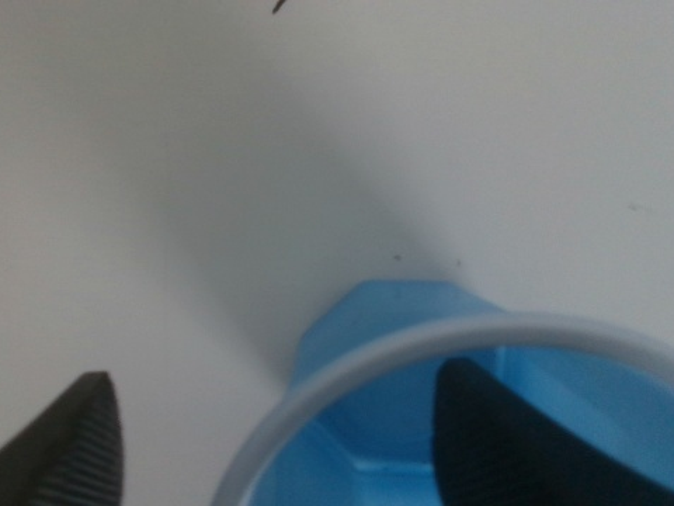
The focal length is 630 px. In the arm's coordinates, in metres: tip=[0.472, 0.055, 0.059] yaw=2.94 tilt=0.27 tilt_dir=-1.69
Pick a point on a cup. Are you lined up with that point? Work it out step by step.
Cup: at (399, 357)
Spot straight below the gripper: (280, 362)
Offset right in the picture: about 0.028 m
Offset up in the picture: about 0.002 m
Picture right, in the arm's axes = (cos(yaw), sin(yaw)) = (cos(2.94), sin(2.94)) = (-0.980, 0.200)
Picture up, in the arm's axes = (-sin(yaw), cos(yaw)) = (-0.200, -0.980)
Move = offset right * picture right + offset up * picture up = 0.028 * (-0.980, 0.200) + 0.002 * (-0.200, -0.980) = (-0.028, 0.004) m
Goal = tip + move = (0.472, 0.055) + (-0.028, 0.004) = (0.444, 0.059) m
Distance to move = sqrt((-0.028)^2 + 0.004^2) = 0.028 m
Lined up (within 0.02 m)? 0.028 >= 0.02, so no
